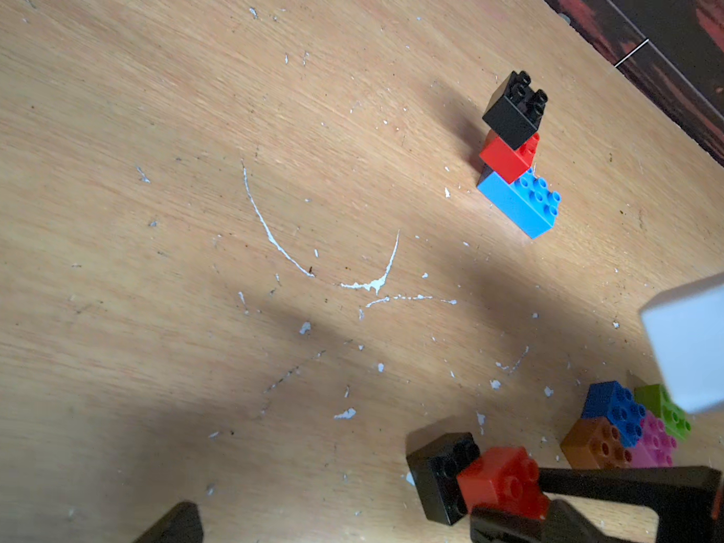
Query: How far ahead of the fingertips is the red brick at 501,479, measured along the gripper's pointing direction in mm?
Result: 45 mm.
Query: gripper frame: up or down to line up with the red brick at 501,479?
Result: Down.
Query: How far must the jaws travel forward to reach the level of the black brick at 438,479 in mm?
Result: 55 mm.
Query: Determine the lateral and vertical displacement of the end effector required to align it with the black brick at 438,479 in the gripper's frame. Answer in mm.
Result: 36 mm to the right; 52 mm down.
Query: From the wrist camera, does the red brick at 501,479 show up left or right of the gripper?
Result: Right.
